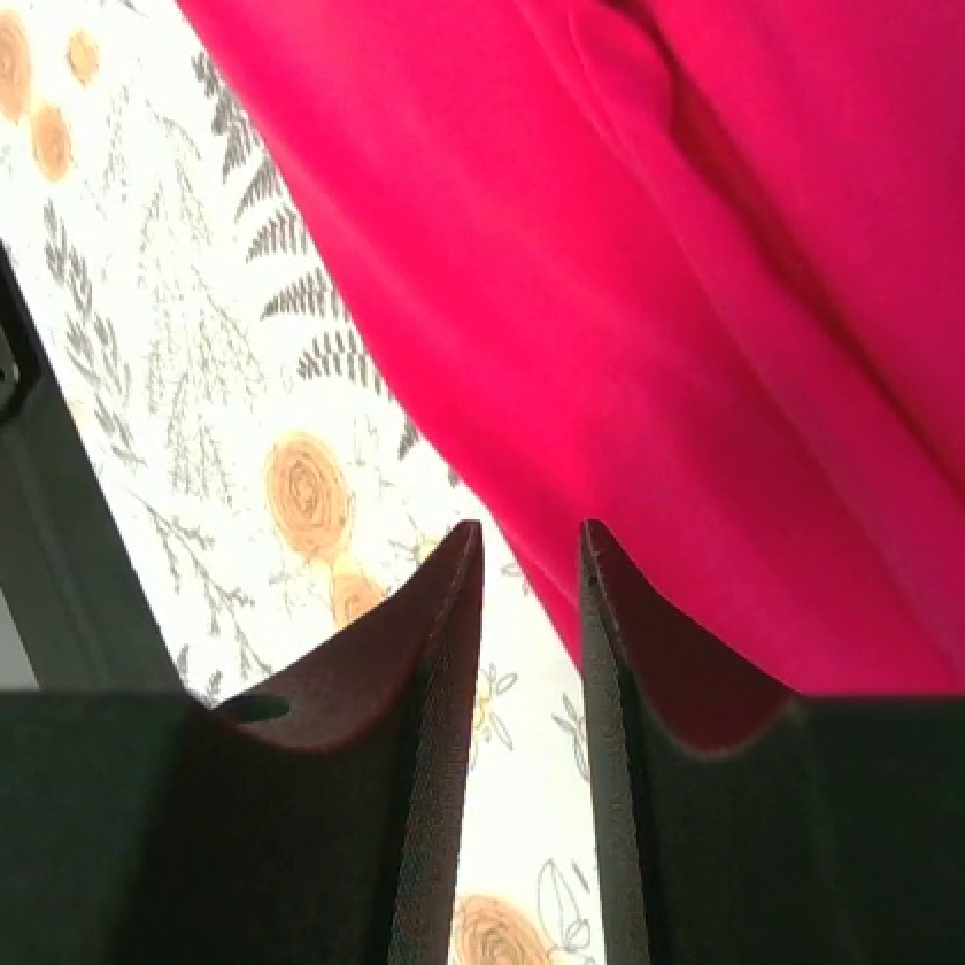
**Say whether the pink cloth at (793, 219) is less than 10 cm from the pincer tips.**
yes

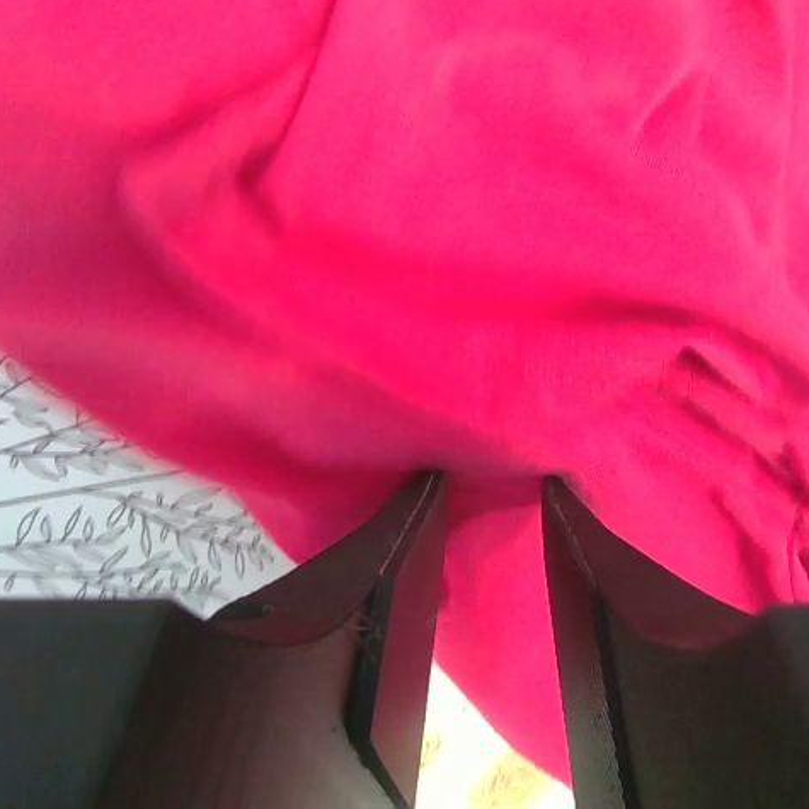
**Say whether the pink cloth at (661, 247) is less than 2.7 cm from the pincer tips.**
no

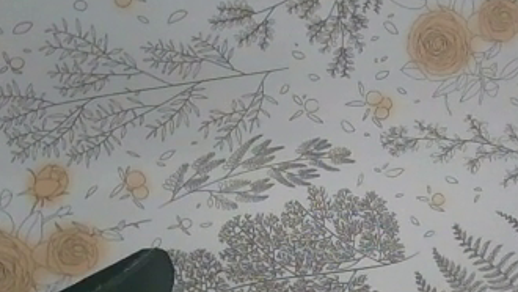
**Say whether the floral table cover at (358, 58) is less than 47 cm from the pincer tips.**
yes

